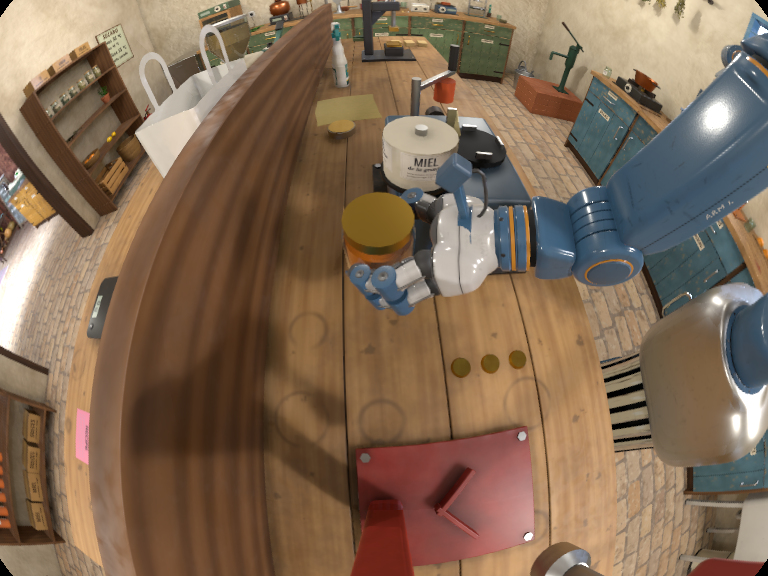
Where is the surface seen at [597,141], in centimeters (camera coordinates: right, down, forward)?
(180.1, -123.5, 168.3)

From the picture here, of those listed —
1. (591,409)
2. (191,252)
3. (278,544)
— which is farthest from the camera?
(591,409)

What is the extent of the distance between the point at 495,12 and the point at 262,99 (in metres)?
4.197

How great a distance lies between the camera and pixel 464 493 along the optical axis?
1.041ft

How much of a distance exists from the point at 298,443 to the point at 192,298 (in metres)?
0.263

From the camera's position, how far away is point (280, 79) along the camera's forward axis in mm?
488

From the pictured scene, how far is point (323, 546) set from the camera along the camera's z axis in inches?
11.39

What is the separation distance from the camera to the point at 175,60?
2157 mm

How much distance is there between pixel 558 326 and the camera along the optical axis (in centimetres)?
44.4

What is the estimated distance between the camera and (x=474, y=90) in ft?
8.794

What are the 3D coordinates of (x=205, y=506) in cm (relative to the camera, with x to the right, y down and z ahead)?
(-18.4, 22.5, 18.8)

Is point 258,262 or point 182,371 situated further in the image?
point 258,262

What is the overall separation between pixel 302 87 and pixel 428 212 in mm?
720

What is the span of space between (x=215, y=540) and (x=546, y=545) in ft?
1.556

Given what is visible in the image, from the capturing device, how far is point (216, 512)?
20.1 cm

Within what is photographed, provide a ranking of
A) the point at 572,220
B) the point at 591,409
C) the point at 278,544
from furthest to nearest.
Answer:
the point at 591,409, the point at 278,544, the point at 572,220

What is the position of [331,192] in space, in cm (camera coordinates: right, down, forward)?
(-11.7, -21.3, 60.0)

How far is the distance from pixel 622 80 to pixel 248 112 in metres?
2.653

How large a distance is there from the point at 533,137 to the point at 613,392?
8.363 ft

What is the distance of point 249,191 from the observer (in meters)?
0.393

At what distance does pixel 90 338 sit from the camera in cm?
43.4

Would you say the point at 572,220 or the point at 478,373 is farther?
the point at 478,373

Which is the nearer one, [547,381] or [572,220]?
[572,220]
